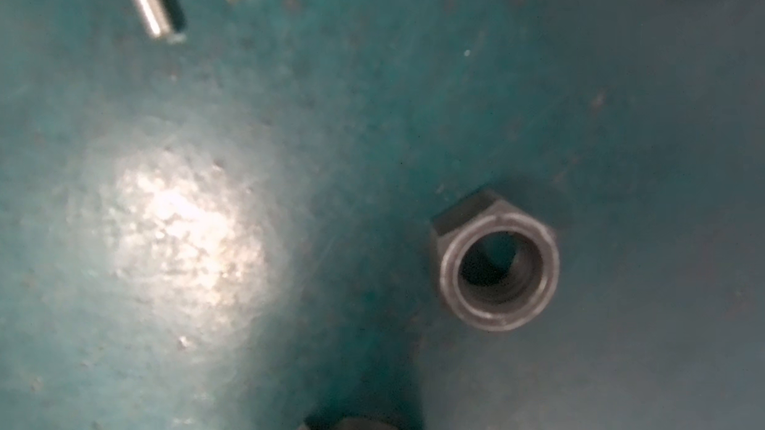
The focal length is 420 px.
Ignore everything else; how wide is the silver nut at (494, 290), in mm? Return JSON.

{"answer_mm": 24}

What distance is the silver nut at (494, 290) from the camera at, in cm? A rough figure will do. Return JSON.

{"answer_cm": 8}

